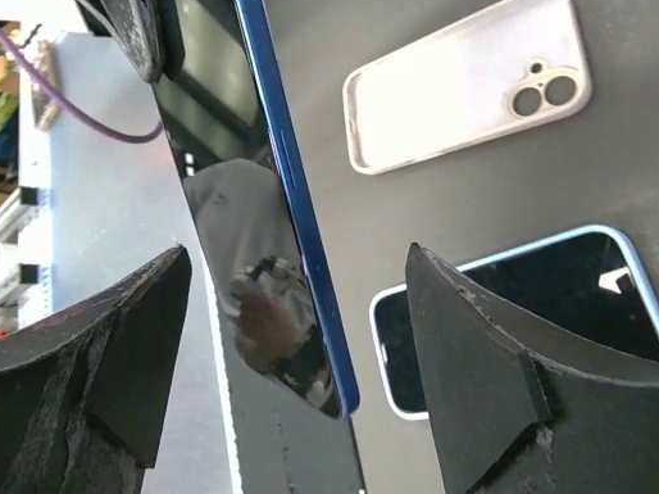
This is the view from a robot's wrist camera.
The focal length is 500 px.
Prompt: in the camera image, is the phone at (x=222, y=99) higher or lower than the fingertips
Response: In the camera image, the phone at (x=222, y=99) appears higher than the fingertips.

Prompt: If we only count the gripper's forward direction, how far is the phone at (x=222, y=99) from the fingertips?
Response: 3.4 cm or so.

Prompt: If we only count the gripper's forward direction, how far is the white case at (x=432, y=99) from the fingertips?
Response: 16.7 cm or so.

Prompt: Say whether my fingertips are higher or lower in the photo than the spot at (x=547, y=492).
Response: In the photo, the fingertips appear higher than the spot at (x=547, y=492).

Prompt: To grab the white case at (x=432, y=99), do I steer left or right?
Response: Right, judging by the image.

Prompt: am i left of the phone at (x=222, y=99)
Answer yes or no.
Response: No

